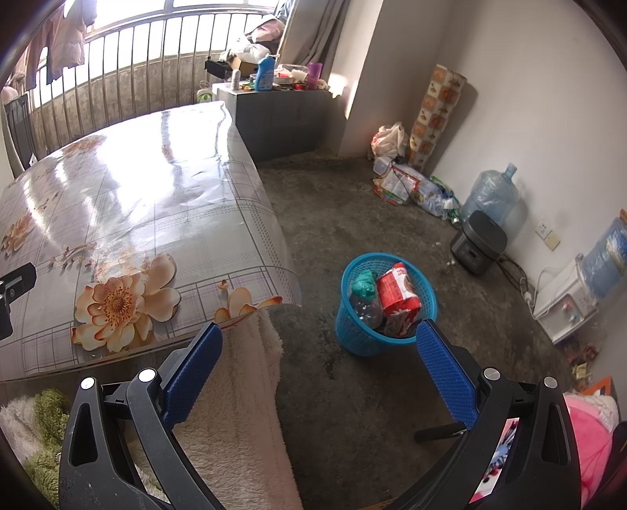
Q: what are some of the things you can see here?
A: a covered table, a blue basket, water jugs, bags, a cabinet and railings
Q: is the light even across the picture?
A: no, it's very bright by the window and dimmer toward the floor.
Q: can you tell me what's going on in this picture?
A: two gripper jaws with blue pads are held over a cluttered room with a flower-patterned table and a blue basket of trash on a bare floor.
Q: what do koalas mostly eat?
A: koalas mostly eat eucalyptus leaves.
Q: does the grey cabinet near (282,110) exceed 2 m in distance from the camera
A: no
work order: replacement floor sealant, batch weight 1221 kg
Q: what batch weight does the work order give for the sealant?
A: the work order gives a batch weight of 1221 kg.
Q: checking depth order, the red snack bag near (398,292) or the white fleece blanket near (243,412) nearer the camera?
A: The nearer one is the white fleece blanket.
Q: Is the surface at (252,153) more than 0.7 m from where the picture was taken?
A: yes
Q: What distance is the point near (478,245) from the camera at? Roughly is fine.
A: Estimated at 0.84 m.
